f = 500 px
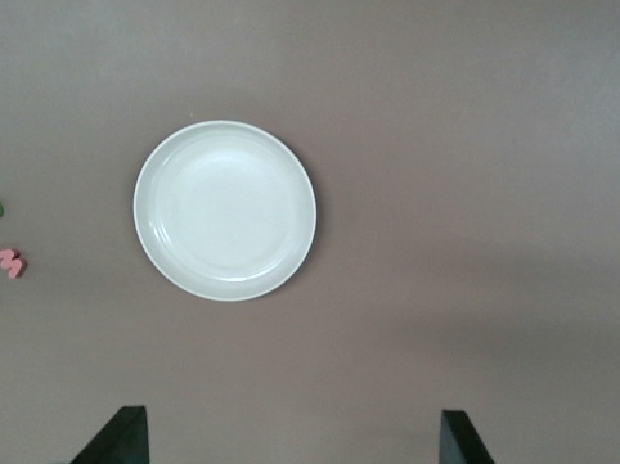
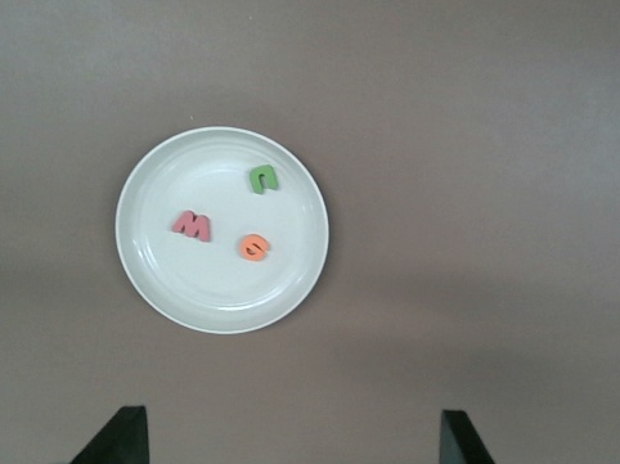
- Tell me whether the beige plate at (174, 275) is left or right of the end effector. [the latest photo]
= left
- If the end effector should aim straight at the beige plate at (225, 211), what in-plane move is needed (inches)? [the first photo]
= 4.1 to the left, then 1.8 up
